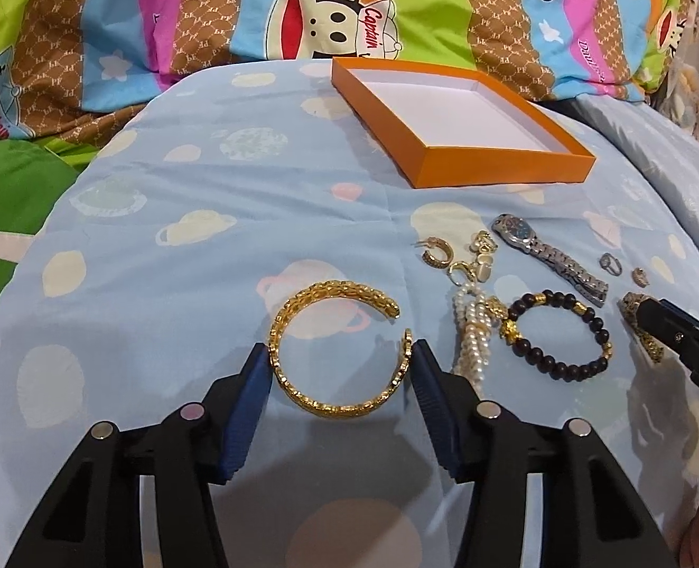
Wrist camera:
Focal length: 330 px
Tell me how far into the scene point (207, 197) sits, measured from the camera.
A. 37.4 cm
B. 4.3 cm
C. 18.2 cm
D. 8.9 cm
C. 18.2 cm
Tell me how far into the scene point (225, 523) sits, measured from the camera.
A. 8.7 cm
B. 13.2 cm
A. 8.7 cm
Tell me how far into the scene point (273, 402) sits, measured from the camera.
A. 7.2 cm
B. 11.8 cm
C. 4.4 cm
B. 11.8 cm
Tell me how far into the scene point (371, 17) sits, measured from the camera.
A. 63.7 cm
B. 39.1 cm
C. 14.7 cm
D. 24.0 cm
B. 39.1 cm
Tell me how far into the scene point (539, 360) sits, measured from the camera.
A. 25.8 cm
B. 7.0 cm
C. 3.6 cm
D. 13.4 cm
D. 13.4 cm
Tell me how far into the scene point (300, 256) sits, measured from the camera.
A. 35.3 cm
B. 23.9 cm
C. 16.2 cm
C. 16.2 cm
